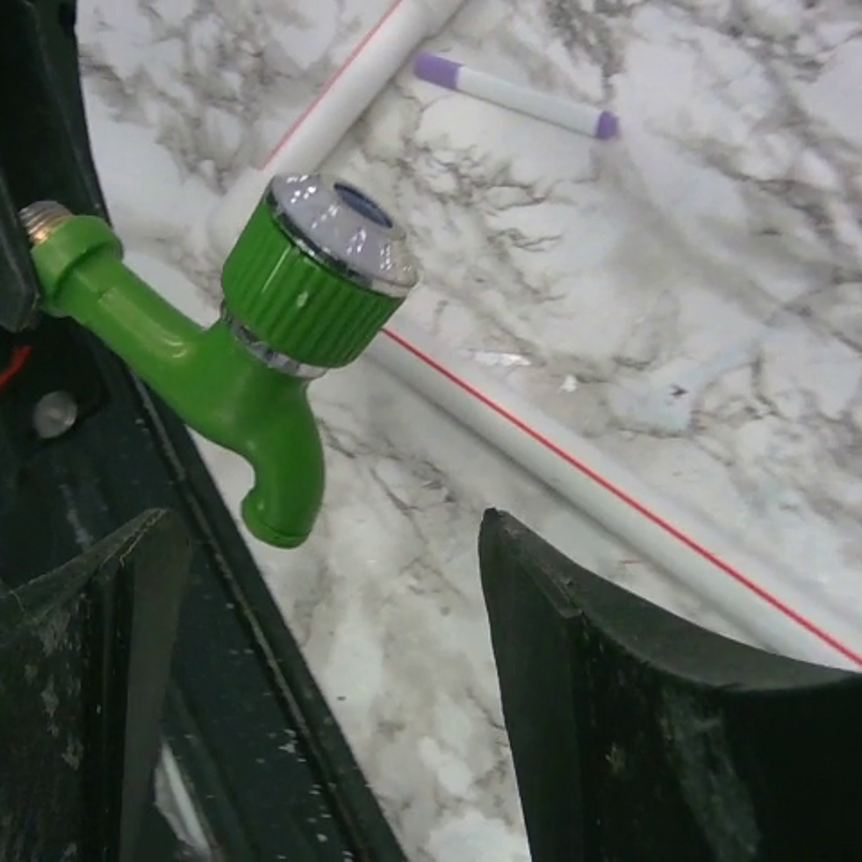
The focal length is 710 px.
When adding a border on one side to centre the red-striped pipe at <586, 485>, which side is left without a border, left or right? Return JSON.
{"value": "left"}
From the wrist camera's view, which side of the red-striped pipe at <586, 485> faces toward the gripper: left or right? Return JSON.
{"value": "left"}
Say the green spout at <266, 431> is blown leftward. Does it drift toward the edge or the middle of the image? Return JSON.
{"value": "the edge"}
